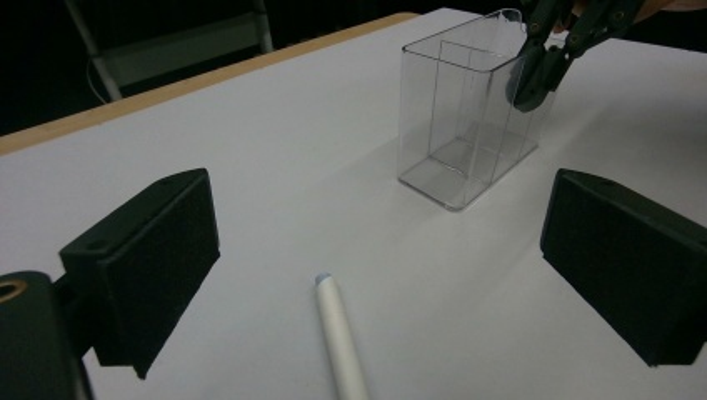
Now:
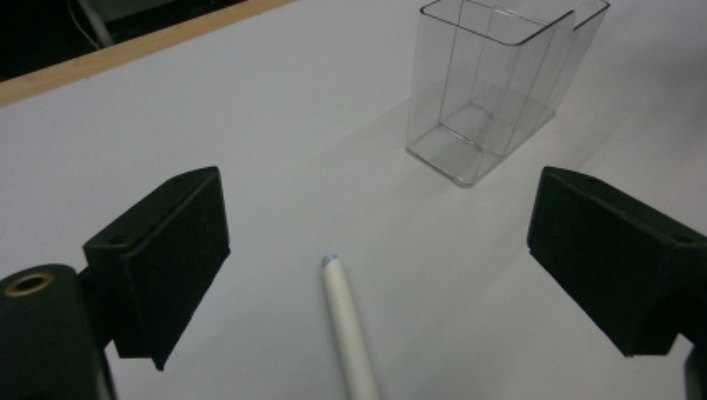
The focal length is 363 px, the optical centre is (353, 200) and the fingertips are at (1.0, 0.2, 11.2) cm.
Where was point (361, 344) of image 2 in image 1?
[353, 358]
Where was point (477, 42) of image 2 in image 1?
[457, 74]
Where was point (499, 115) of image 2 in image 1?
[480, 144]
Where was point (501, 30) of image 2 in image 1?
[477, 63]
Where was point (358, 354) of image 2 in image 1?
[351, 368]
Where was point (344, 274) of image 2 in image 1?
[337, 291]
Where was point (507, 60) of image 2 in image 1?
[482, 88]
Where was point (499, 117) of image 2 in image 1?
[480, 146]
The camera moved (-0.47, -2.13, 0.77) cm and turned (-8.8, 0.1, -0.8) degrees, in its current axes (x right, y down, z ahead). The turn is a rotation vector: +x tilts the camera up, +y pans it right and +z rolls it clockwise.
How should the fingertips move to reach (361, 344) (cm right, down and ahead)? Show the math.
Same point in image 1: (353, 358)
Lens distortion: small
Without the rotation = (353, 358) rotated by (8.8, -0.1, 0.8) degrees = (351, 295)
Parallax in y = 295 - 344 = -49 px
Pixels from centre = 295 - 200 = 95 px
Depth = (focal length * move down - pixels from centre * move ahead) / parallax = (363 * (-2.13) - 95 * 0.77) / (-49) = (-773.19 - 73.15) / (-49) = -846.34 / (-49) = 17.3 cm
Right of the camera = (x - centre x) * depth / focal length = (361 - 353) * 17.3 / 363 = 0.4 cm
Down from the camera = (y - centre y) * depth / focal length = (344 - 200) * 17.3 / 363 = 6.9 cm
From the fingertips = (right, down, depth) - fingertips = (0.4, 6.9, 17.3) - (1.0, 0.2, 11.2) = (-0.6, 6.7, 6.1) cm
Would the fingertips close on that exact spot? no
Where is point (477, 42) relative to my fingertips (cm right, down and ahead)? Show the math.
Same point in image 1: (457, 74)
Lens distortion: small
Without the rotation = (457, 74) rotated by (8.8, -0.1, 0.8) degrees = (466, 9)
Parallax in y = 9 - 42 = -33 px
Pixels from centre = 9 - 200 = -191 px
Depth = (focal length * move down - pixels from centre * move ahead) / parallax = (363 * (-2.13) - (-191) * 0.77) / (-33) = (-773.19 - (-147.07)) / (-33) = -626.12 / (-33) = 19.0 cm
Right of the camera = (x - centre x) * depth / focal length = (477 - 353) * 19.0 / 363 = 6.5 cm
Down from the camera = (y - centre y) * depth / focal length = (42 - 200) * 19.0 / 363 = -8.3 cm
From the fingertips = (right, down, depth) - fingertips = (6.5, -8.3, 19.0) - (1.0, 0.2, 11.2) = (5.5, -8.5, 7.8) cm
Would the fingertips close on that exact spot? no
